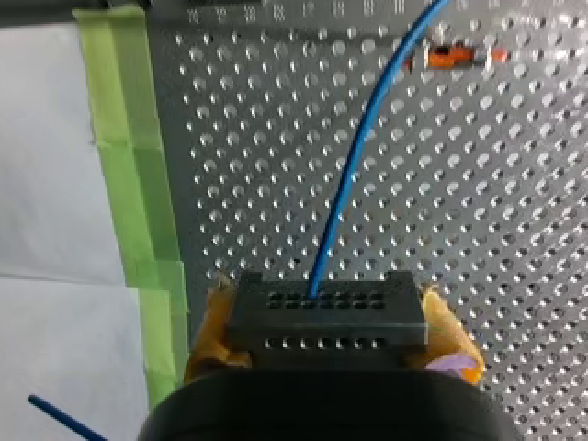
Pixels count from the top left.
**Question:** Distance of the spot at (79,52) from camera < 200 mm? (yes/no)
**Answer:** No.

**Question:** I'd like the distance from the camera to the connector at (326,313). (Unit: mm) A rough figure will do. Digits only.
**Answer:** 118

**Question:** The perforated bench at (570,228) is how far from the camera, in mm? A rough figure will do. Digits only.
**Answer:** 392

